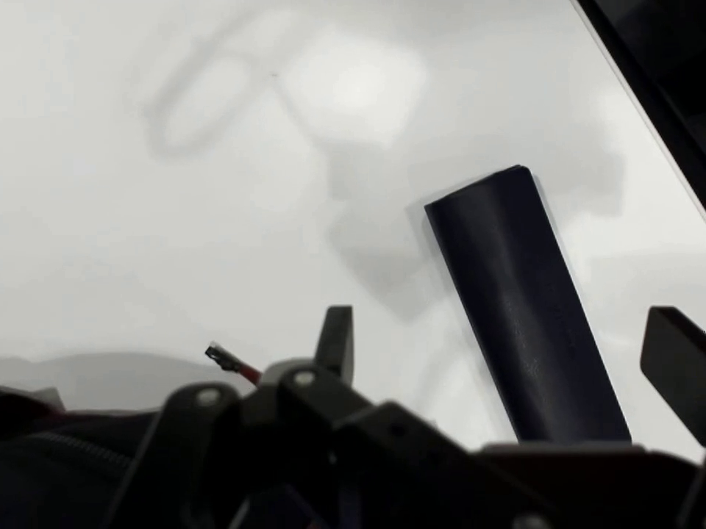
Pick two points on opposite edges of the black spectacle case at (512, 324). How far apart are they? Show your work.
Actual span ≈ 5.8 cm
Endpoints: (476, 339), (578, 300)
Span in the image = √((578 − 476)² + (339 − 300)²) = 109 px
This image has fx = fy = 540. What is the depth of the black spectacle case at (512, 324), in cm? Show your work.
Depth = focal length × actual span ÷ span in the image = 540 × 5.8 ÷ 109 = 28.7 cm
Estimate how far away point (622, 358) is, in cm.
30.7
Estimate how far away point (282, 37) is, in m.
0.313
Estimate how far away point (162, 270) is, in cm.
35.3
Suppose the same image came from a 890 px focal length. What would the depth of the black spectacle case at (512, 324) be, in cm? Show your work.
Depth = focal length × actual span ÷ span in the image = 890 × 5.8 ÷ 109 = 47.4 cm
